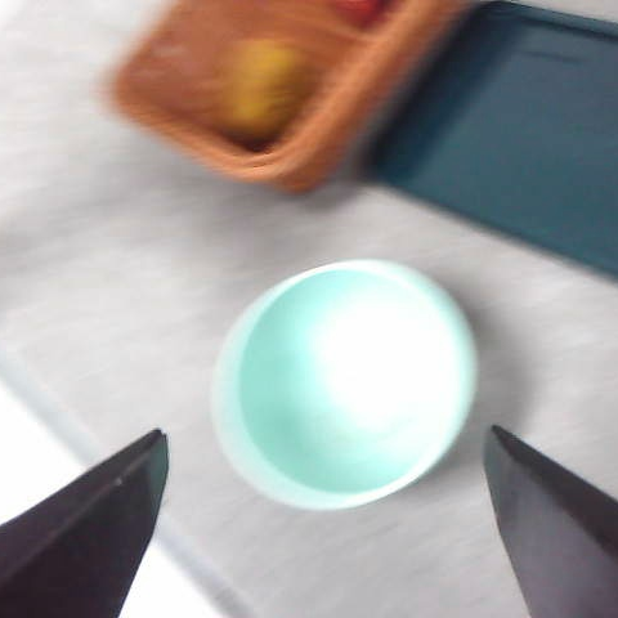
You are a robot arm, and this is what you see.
1. Nearest to the fingers out of the dull brown-yellow fruit and the wicker basket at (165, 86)? Tell me briefly.
It's the dull brown-yellow fruit that's closer.
2. What's the horizontal offset of the bowl at (345, 376) from the tool tip in this view? Tell me briefly.
Probably 1.1 cm to the right.
3. Along the gripper's forward direction, how far do the fingertips have left to the bowl at (345, 376)? Tell me briefly.
Approx. 18.8 cm.
